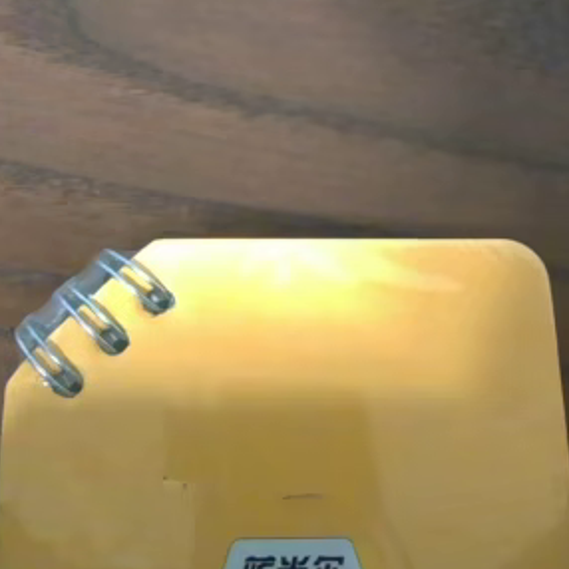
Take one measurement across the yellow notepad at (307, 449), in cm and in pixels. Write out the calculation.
Real size: about 7.9 cm
Opposite edges: (2, 449), (566, 449)
Size in pixels = 566 - 2 = 564 px
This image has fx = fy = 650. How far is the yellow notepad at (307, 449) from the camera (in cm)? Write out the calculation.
Depth = focal length * real size / size in pixels = 650 * 7.9 / 564 = 9.1 cm
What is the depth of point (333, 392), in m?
0.091
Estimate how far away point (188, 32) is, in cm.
12.3
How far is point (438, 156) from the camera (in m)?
0.114
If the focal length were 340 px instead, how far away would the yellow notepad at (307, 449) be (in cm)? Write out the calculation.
Depth = focal length * real size / size in pixels = 340 * 7.9 / 564 = 4.8 cm
